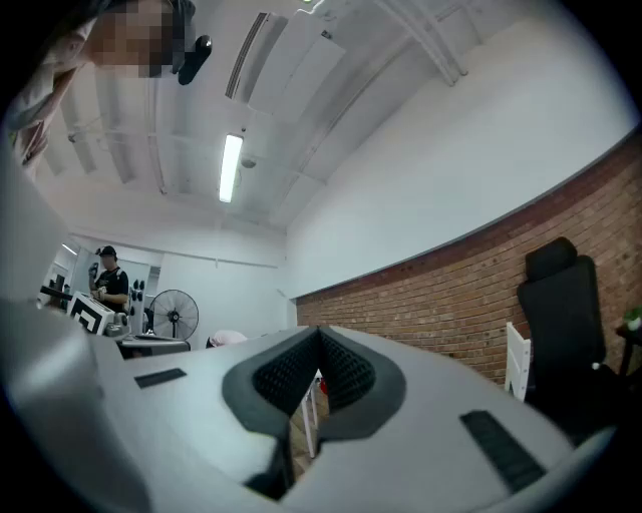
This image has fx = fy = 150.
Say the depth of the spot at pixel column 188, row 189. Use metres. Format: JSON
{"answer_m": 2.32}

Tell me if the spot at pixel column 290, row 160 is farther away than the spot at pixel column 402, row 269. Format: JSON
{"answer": true}

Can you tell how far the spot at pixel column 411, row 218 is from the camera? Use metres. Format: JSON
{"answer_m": 1.12}

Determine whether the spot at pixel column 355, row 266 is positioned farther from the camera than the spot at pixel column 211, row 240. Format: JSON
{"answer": false}

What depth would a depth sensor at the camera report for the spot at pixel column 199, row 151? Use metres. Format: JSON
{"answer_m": 1.71}

